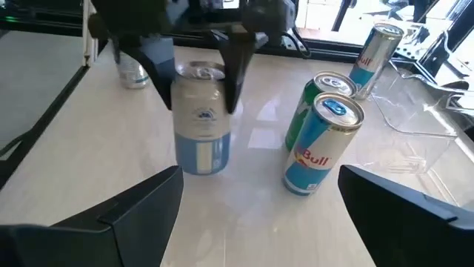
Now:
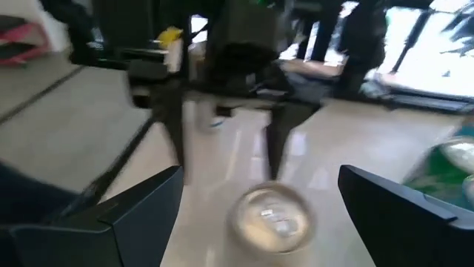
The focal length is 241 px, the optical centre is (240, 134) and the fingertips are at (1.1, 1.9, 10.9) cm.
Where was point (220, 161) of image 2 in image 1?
[150, 116]
